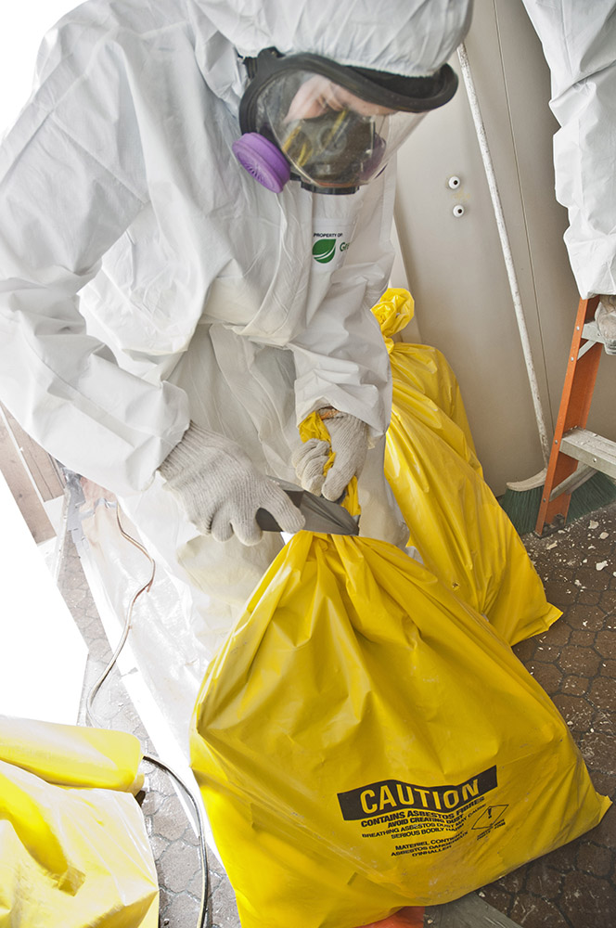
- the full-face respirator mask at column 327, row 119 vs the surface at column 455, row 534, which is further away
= surface at column 455, row 534
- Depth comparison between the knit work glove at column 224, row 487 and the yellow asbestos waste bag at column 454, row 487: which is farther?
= yellow asbestos waste bag
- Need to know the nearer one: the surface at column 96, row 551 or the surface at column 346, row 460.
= surface at column 346, row 460
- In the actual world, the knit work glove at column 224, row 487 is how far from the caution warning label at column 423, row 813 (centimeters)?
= 51
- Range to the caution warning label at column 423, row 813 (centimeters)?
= 111
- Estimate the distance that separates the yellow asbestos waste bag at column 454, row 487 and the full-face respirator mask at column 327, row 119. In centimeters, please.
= 83
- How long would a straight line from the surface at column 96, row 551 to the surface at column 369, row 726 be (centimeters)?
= 115
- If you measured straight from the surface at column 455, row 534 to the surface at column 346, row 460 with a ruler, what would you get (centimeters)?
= 40
